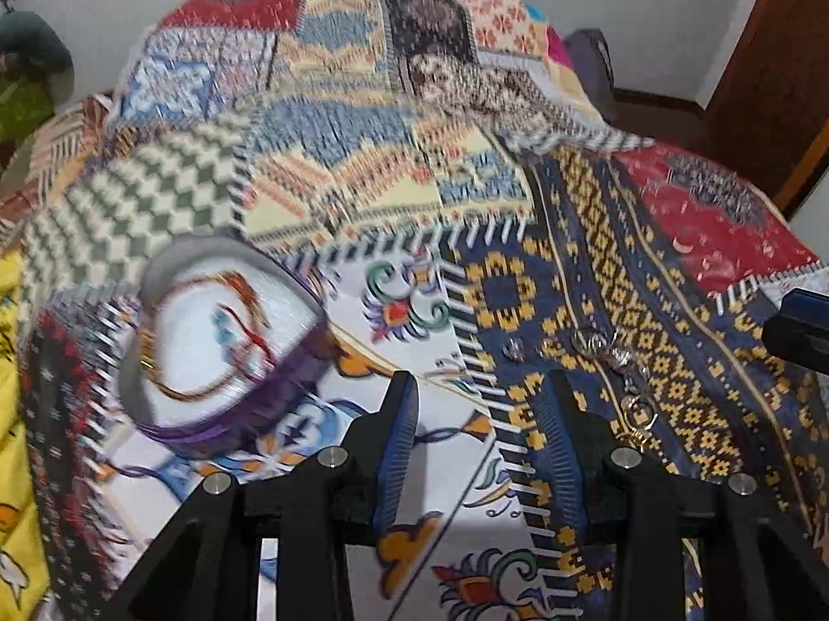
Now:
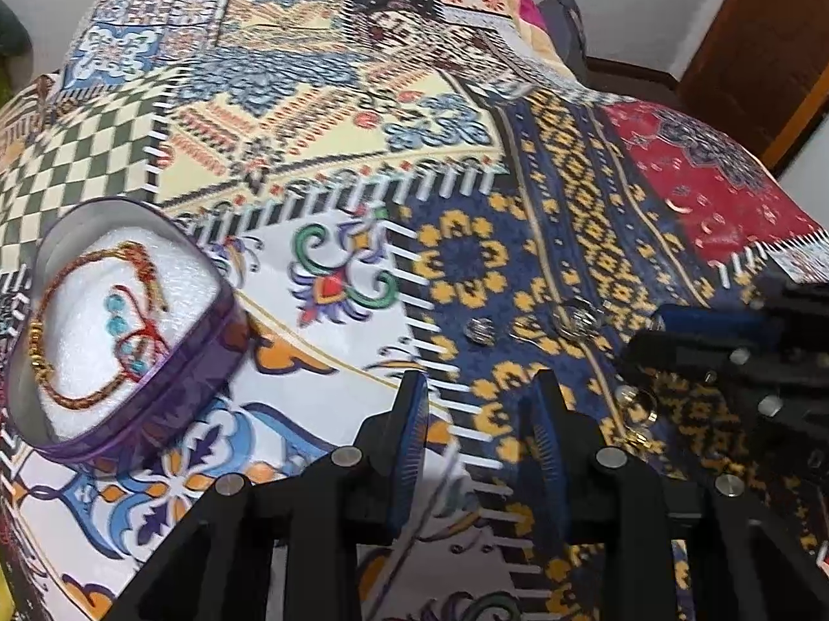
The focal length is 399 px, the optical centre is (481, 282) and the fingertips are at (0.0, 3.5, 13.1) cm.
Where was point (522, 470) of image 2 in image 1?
[542, 455]
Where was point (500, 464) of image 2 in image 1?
[526, 450]
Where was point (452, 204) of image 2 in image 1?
[494, 248]
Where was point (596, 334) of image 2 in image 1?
[606, 354]
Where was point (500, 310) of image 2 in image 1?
[530, 333]
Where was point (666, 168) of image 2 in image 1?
[673, 211]
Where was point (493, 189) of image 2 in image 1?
[526, 236]
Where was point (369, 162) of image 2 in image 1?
[427, 213]
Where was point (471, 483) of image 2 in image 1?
[504, 463]
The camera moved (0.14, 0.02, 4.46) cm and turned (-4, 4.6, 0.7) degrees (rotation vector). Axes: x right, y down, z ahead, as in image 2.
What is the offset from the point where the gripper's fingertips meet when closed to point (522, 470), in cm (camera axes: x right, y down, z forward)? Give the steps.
In image 1: (542, 455)
Lens distortion: small
With the camera's turn undone = (542, 455) rotated by (4, -4.6, -0.7) degrees = (510, 421)
Disparity in y = 421 − 470 = -49 px
Pixels from centre = 421 − 282 = 139 px
Depth = (focal length × move down − pixels from centre × move ahead) ÷ disparity = (399 × 0.02 − 139 × 4.46) ÷ (-49) = (7.98 − 619.94) ÷ (-49) = -611.96 ÷ (-49) = 12.5 cm
Right of the camera ≈ 1.4 cm
Down from the camera ≈ 6.4 cm
From the fingertips = (right, down, depth) − fingertips = (1.4, 6.4, 12.5) − (0.0, 3.5, 13.1) = (1.4, 2.9, -0.6) cm
Between the fingers? no
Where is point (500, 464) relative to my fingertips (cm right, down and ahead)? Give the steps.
In image 1: (526, 450)
Lens distortion: small
With the camera's turn undone = (526, 450) rotated by (4, -4.6, -0.7) degrees = (495, 417)
Disparity in y = 417 − 464 = -47 px
Pixels from centre = 417 − 282 = 135 px
Depth = (focal length × move down − pixels from centre × move ahead) ÷ disparity = (399 × 0.02 − 135 × 4.46) ÷ (-47) = (7.98 − 602.1) ÷ (-47) = -594.12 ÷ (-47) = 12.6 cm
Right of the camera ≈ 0.6 cm
Down from the camera ≈ 6.2 cm
From the fingertips = (right, down, depth) − fingertips = (0.6, 6.2, 12.6) − (0.0, 3.5, 13.1) = (0.6, 2.7, -0.5) cm
Between the fingers? no
